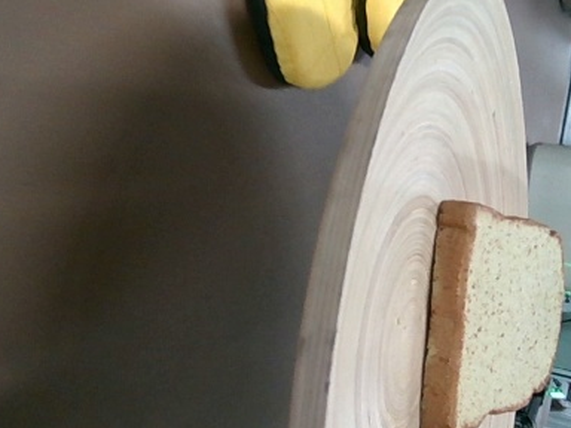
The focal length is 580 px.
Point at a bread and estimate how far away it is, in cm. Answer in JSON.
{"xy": [495, 300], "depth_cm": 25.2}
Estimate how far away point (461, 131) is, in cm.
24.4
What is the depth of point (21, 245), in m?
0.169
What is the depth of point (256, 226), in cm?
28.1
